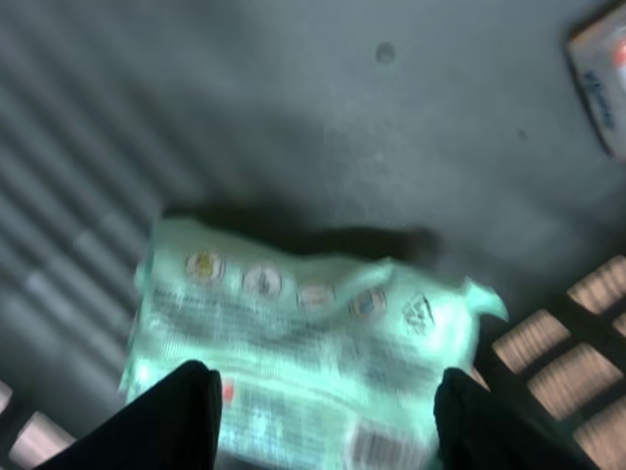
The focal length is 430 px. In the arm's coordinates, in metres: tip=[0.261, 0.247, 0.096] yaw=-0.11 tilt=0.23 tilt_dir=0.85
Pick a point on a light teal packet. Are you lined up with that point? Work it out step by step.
Light teal packet: at (330, 334)
Going straight down, the gripper lands at: (304, 308)
Offset right in the picture ≈ 0.008 m
Offset up in the picture ≈ -0.008 m
Picture right, in the arm's axes = (cos(yaw), sin(yaw)) = (cos(-0.11), sin(-0.11)) = (0.994, -0.110)
Picture up, in the arm's axes = (-sin(yaw), cos(yaw)) = (0.110, 0.994)
Move = offset right · picture right + offset up · picture up = 0.008 · (0.994, -0.110) + (-0.008) · (0.110, 0.994) = (0.007, -0.009) m
Goal = tip + move = (0.261, 0.247) + (0.007, -0.009) = (0.268, 0.238) m
Length of the move = √(0.007² + (-0.009)²) = 0.011 m
Lined up (within 0.02 m)? 0.011 < 0.02, so yes
